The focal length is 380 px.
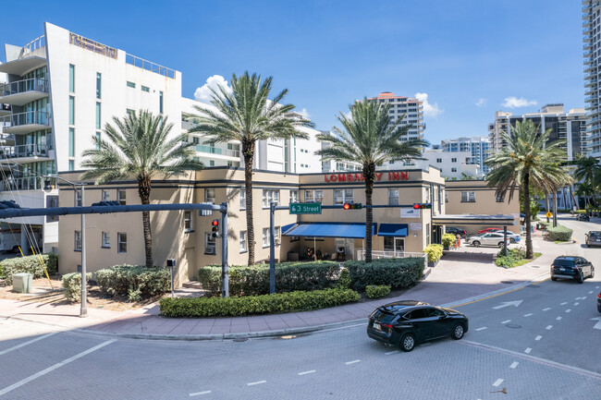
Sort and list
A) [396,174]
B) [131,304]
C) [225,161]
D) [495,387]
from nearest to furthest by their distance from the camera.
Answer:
[495,387], [131,304], [396,174], [225,161]

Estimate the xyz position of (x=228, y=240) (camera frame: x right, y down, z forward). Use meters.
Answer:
(-5.11, 2.90, 26.83)

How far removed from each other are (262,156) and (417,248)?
29.9m

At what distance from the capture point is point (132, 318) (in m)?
18.3

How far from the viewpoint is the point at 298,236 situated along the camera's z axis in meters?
33.6

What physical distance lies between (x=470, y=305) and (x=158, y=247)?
65.1 feet

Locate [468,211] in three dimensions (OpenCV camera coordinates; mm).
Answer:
(21871, 1446, 49031)

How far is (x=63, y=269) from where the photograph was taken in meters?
30.4

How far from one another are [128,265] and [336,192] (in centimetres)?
1856

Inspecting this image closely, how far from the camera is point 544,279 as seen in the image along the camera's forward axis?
2588 centimetres

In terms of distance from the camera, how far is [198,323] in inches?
664

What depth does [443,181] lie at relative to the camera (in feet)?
138

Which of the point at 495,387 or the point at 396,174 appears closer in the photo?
the point at 495,387

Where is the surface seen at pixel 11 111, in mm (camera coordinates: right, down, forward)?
(-30193, -9275, 39312)

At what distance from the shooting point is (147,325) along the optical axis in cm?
1681

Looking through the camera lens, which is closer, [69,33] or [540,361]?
[540,361]

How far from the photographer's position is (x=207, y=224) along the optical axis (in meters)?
27.8

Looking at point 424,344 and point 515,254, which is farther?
point 515,254

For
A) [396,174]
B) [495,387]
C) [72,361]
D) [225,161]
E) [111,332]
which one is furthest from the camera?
[225,161]

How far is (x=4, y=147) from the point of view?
39719 mm

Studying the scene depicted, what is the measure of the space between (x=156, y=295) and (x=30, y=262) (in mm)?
13369

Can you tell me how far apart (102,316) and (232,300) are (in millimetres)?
6817

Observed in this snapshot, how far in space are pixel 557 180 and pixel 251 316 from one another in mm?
28081
